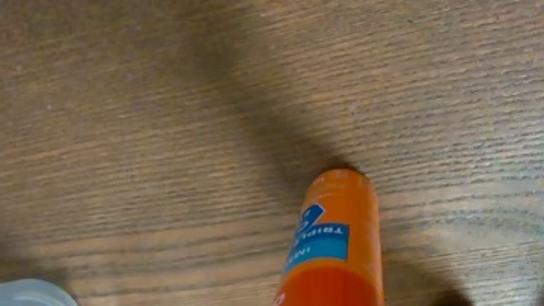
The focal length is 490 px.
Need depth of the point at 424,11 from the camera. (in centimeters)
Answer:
16.1cm
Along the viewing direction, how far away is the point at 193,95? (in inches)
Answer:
7.2in
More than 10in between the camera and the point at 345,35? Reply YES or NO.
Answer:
NO
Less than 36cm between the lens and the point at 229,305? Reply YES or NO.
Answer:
YES
